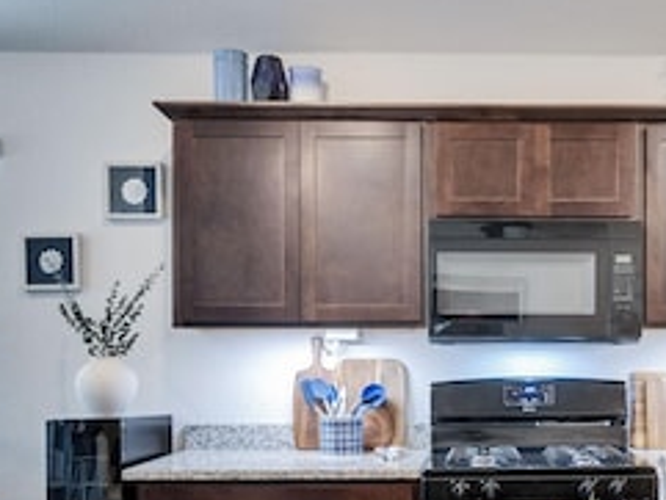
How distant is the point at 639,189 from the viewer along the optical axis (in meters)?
3.12

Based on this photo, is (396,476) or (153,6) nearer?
(396,476)

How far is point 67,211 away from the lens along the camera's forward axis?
3.80m

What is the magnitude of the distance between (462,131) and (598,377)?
1.12m

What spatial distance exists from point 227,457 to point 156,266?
2.84 ft

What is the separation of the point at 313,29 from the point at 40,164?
124cm

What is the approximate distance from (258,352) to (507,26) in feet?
5.38

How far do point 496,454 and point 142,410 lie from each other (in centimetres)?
147

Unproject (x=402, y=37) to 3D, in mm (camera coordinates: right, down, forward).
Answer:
(295, -840, 3550)

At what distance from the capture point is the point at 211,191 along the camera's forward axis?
3378 millimetres

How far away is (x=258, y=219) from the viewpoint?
3344mm

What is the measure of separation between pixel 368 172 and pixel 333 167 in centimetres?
13

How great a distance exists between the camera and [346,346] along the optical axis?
11.7 ft

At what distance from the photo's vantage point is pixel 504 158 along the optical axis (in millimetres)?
3202

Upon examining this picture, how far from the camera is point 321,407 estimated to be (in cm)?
343

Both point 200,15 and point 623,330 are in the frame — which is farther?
point 200,15

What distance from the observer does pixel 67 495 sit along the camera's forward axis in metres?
3.05

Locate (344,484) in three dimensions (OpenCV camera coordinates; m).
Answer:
(0.04, 0.80, 2.92)

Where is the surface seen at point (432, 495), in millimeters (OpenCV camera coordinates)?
(332, 818, 2809)

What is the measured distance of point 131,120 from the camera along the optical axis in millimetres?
3795

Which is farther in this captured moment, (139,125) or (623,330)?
(139,125)
